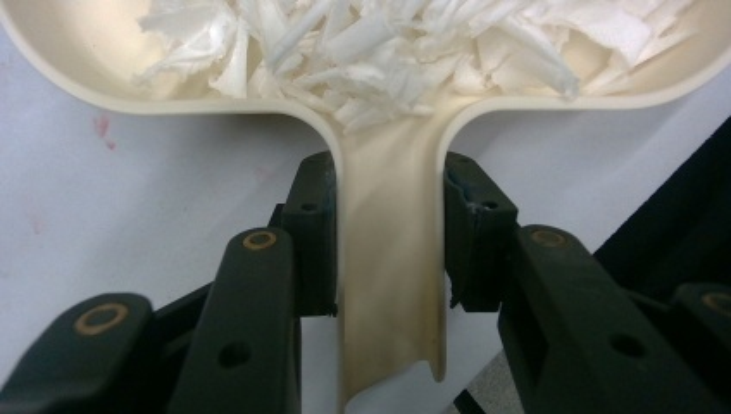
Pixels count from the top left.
Question: Depth of the handle at [392, 259] from the viewer?
(A) 0.056 meters (B) 0.098 meters
Answer: B

Question: Using depth, how far is the spot at pixel [40, 106] from the handle at [392, 259]?
(A) 0.042 meters (B) 0.192 meters (C) 0.069 meters (D) 0.116 meters
Answer: D

Question: So is the spot at pixel [633, 195] further from the camera than 0.19 meters, would you say?
(A) No (B) Yes
Answer: A

Question: How far away from the viewer does the shreds at [388, 43] sit?
(A) 0.060 meters (B) 0.087 meters
Answer: B

Question: Next: depth of the spot at pixel [666, 142] minus depth of the spot at pixel [233, 254].
(A) 0.027 meters (B) 0.007 meters (C) 0.014 meters (D) 0.051 meters
Answer: D

